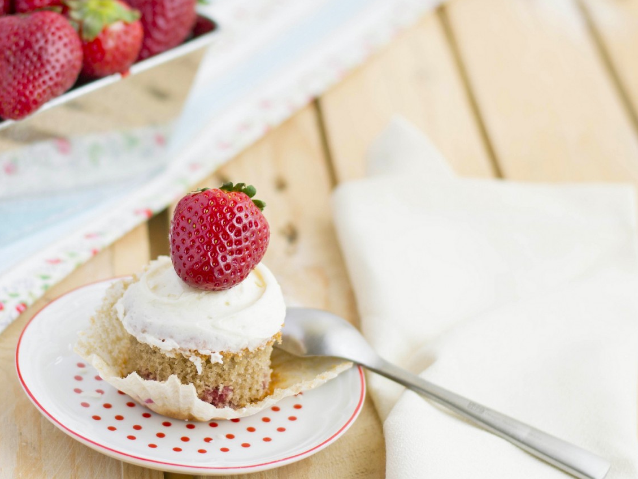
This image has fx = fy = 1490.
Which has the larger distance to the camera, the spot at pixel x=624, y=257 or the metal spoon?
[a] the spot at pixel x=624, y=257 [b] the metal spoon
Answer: a
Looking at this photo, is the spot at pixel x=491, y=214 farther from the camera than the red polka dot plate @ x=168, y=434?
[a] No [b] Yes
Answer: b
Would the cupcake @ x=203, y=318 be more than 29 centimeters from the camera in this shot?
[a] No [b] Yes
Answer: b
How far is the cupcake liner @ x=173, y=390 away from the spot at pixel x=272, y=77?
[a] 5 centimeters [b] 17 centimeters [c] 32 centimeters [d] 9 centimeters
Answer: c
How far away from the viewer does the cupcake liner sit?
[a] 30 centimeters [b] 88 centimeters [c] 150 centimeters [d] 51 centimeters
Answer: d
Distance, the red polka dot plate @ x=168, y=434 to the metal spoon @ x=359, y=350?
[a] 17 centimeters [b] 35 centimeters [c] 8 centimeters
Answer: c
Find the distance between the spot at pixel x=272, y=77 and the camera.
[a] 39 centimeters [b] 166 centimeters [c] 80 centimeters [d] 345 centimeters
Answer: c
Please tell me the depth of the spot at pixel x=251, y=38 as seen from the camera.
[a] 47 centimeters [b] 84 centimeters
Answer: b
